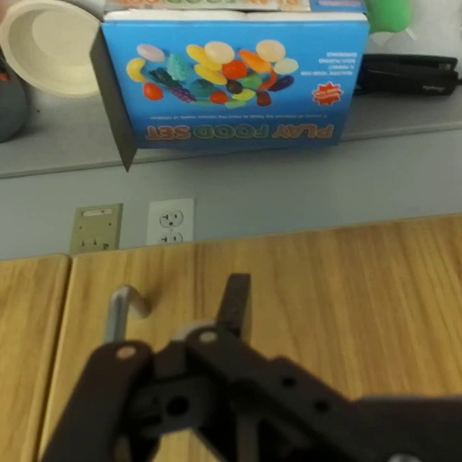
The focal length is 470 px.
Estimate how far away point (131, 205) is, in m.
0.697
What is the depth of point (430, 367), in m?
0.195
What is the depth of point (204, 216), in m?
0.679
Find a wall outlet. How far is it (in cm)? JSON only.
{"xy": [97, 222], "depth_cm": 68.3}
